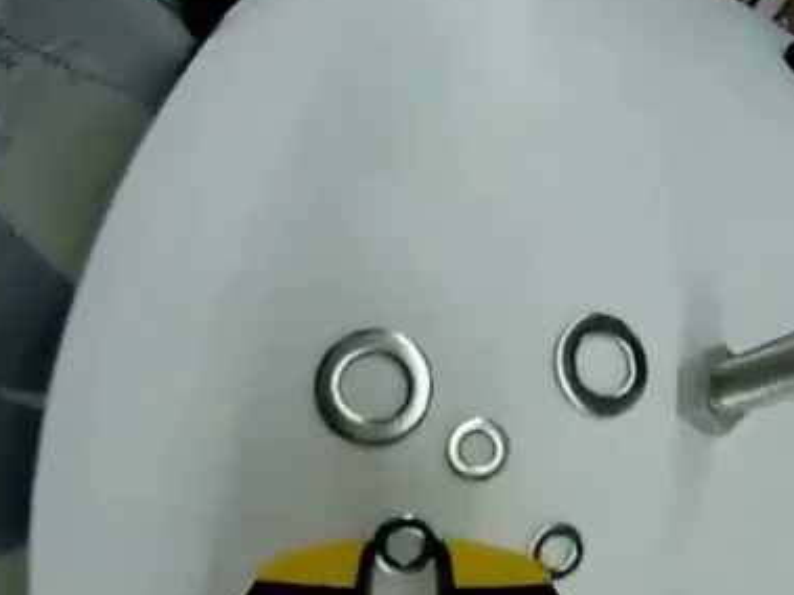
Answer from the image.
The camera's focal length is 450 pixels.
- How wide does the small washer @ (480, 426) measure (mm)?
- I'd say 19mm.
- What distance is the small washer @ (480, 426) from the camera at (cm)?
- 13.4cm from the camera.
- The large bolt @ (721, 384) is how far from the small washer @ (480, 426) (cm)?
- 8.4cm
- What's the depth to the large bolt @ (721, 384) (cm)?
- I'd say 11.7cm.
